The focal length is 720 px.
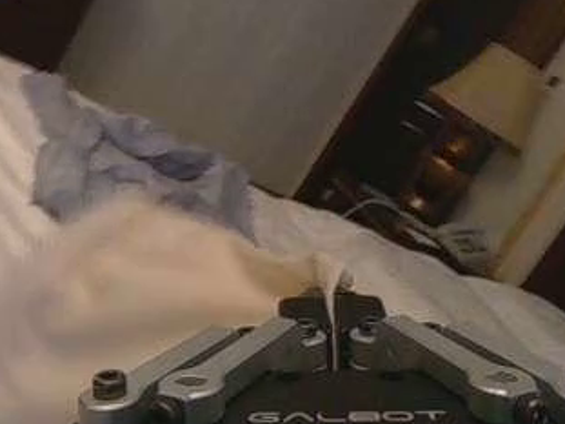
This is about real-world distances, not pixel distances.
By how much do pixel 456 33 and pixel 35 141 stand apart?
3025 millimetres

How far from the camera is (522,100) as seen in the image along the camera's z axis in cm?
263.7

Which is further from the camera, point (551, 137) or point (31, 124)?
point (551, 137)

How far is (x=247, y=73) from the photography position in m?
3.761

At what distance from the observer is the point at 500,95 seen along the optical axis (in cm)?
261.7

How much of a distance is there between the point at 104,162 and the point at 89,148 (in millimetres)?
39

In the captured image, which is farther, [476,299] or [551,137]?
[551,137]

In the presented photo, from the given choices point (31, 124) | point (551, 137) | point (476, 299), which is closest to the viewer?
point (31, 124)

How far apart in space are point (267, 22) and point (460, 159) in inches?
55.68

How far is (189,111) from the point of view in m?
3.757

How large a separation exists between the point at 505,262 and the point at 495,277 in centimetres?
6.8

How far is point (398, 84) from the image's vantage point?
3873 mm

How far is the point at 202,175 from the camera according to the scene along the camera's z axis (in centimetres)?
130.5

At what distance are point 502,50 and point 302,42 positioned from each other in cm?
135.0

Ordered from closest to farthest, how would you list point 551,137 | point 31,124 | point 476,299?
point 31,124
point 476,299
point 551,137

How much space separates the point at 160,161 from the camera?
4.066ft

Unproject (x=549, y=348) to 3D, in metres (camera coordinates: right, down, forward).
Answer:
(0.693, 0.350, 1.885)

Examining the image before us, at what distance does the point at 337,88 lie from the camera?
3.956m

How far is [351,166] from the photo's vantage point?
13.077ft

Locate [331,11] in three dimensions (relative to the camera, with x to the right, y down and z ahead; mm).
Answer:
(263, -1069, 3744)

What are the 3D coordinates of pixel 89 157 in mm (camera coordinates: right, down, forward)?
(-304, -87, 1131)

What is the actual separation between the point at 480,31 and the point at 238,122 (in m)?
1.388
